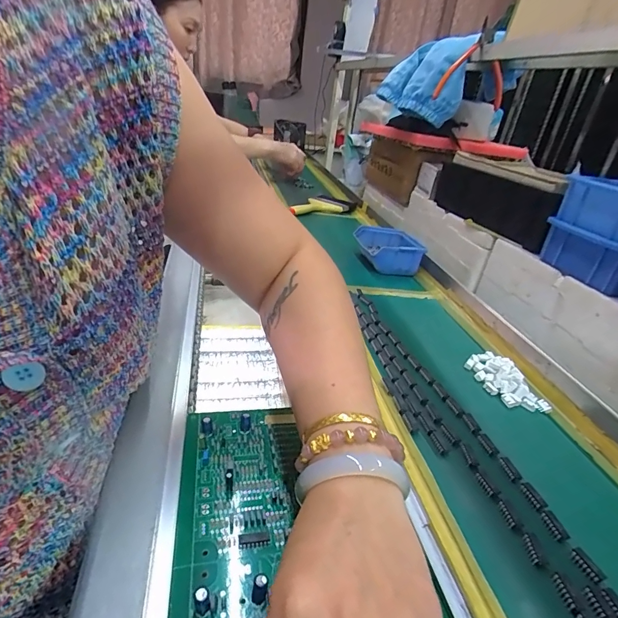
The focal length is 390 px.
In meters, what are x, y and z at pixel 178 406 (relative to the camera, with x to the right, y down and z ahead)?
(-0.110, 0.082, 0.331)

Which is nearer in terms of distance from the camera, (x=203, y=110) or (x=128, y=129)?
(x=128, y=129)

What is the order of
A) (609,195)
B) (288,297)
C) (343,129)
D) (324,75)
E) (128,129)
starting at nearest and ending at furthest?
1. (128,129)
2. (288,297)
3. (609,195)
4. (324,75)
5. (343,129)

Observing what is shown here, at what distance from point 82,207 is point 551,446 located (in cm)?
40.8

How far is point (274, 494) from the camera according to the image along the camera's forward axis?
0.901 ft

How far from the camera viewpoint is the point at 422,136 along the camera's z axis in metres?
0.800

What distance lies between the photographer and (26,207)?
0.186m

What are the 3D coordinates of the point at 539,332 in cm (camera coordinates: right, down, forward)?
(32.0, 3.2, 54.2)

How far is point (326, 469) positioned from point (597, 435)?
0.272m

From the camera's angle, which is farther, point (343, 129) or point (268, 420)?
point (343, 129)

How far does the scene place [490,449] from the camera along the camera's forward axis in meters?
0.316

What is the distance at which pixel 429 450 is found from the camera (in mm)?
309

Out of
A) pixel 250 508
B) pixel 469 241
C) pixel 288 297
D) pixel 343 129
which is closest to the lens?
pixel 250 508

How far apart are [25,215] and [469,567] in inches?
12.01

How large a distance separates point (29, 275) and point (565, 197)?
0.596m

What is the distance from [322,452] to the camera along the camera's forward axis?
0.710 feet

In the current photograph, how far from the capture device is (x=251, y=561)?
23.5 cm

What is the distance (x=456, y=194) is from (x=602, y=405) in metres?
0.499

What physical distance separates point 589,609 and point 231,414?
0.263 m

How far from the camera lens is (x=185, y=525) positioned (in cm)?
24.9

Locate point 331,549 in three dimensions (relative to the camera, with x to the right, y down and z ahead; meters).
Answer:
(0.009, 0.102, 0.166)

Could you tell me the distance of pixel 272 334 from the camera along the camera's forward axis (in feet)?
1.033

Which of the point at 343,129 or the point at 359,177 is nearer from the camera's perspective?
the point at 359,177
